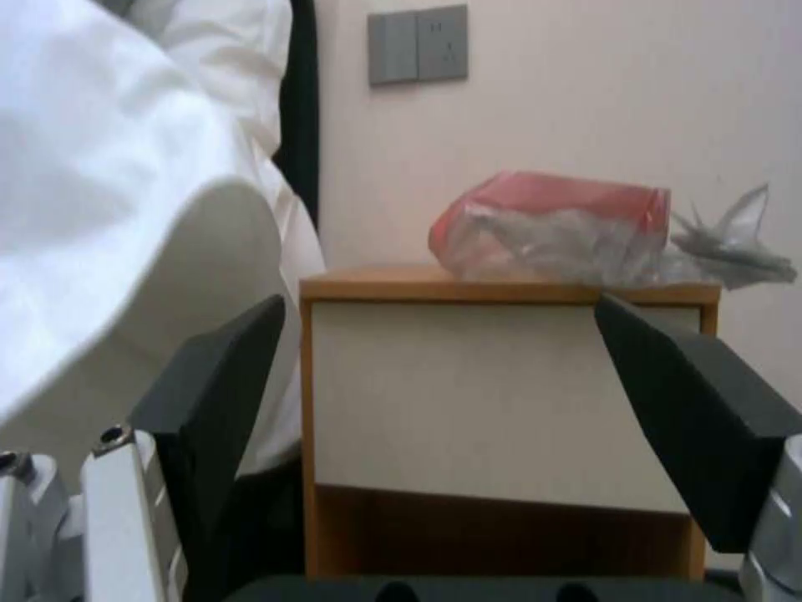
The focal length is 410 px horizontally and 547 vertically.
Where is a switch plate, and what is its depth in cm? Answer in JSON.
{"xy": [441, 26], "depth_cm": 69.4}
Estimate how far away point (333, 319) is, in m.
0.412
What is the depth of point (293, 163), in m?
0.691
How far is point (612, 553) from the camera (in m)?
0.592
